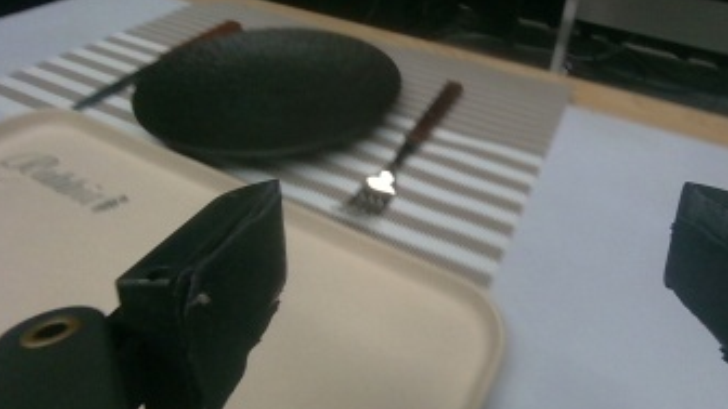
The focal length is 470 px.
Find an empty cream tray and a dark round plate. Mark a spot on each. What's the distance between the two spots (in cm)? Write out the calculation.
Empty cream tray: at (68, 215), depth ≈ 28.3 cm
Dark round plate: at (265, 89), depth ≈ 40.0 cm
Difference in the image plane ≈ 12.7 cm
Depth difference = 40.0 - 28.3 = 11.7 cm
Total distance = √(difference in the image plane² + depth difference²) = √(12.7² + 11.7²) = 17.3 cm
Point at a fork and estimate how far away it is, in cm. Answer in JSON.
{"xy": [401, 152], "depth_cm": 35.4}
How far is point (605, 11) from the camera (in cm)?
161.5
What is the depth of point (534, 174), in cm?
34.6
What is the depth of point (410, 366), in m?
0.223
